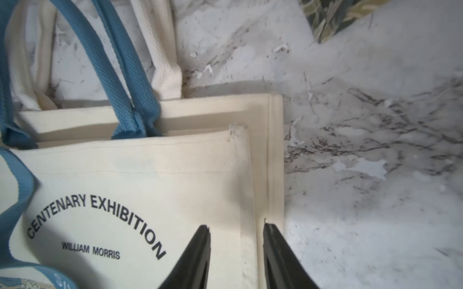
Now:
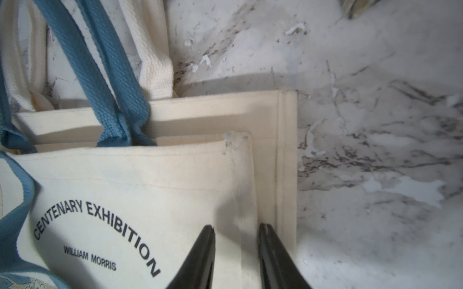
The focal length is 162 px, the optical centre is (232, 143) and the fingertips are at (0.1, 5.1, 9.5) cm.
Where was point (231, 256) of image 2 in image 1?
[232, 228]
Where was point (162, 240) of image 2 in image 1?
[168, 223]
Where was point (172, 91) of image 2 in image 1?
[180, 93]
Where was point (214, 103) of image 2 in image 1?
[217, 103]
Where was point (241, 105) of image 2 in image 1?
[239, 104]
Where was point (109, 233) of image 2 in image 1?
[114, 224]
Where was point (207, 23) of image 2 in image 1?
[210, 39]
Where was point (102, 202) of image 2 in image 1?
[108, 194]
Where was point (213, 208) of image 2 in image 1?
[217, 187]
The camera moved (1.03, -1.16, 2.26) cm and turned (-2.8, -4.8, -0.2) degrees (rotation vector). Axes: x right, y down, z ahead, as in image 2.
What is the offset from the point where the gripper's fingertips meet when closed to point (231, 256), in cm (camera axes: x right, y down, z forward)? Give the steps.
Same point in image 1: (232, 228)
Lens distortion: small
Without the rotation = (232, 228) rotated by (2.8, 4.8, 0.2) degrees = (245, 218)
Parallax in y = 218 - 256 = -38 px
Pixels from centre = 218 - 143 = 75 px
Depth = (focal length × move down - pixels from centre × move ahead) / parallax = (162 × (-1.16) - 75 × 2.26) / (-38) = (-187.92 - 169.5) / (-38) = -357.42 / (-38) = 9.4 cm
Right of the camera ≈ -0.1 cm
Down from the camera ≈ 6.1 cm
Offset = (right, down, depth) - fingertips = (-0.1, 6.1, 9.4) - (0.1, 5.1, 9.5) = (-0.2, 1.0, -0.1) cm
Between the fingers? yes
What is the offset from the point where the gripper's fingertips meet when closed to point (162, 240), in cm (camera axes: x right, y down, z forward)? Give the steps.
Same point in image 1: (168, 223)
Lens distortion: small
Without the rotation = (168, 223) rotated by (2.8, 4.8, 0.2) degrees = (184, 211)
Parallax in y = 211 - 240 = -29 px
Pixels from centre = 211 - 143 = 68 px
Depth = (focal length × move down - pixels from centre × move ahead) / parallax = (162 × (-1.16) - 68 × 2.26) / (-29) = (-187.92 - 153.68) / (-29) = -341.6 / (-29) = 11.8 cm
Right of the camera ≈ -5.1 cm
Down from the camera ≈ 6.6 cm
Offset = (right, down, depth) - fingertips = (-5.1, 6.6, 11.8) - (0.1, 5.1, 9.5) = (-5.2, 1.5, 2.3) cm
Between the fingers? no
